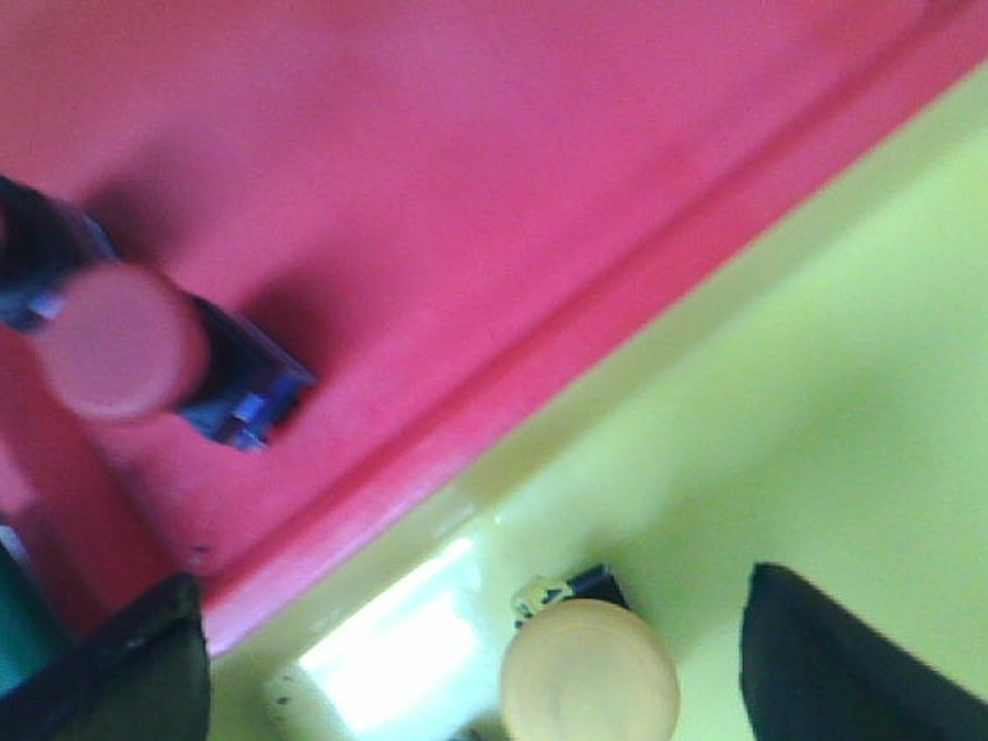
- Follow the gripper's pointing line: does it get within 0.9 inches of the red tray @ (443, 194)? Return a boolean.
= False
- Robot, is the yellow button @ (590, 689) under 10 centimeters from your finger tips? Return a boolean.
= True
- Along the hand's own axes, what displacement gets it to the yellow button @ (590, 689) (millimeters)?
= 22 to the right, 50 down, 52 forward
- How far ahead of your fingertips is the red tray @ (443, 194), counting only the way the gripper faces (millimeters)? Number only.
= 183
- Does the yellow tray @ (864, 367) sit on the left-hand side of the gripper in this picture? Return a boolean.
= False
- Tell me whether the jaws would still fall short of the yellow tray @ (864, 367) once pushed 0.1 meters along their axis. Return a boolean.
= True
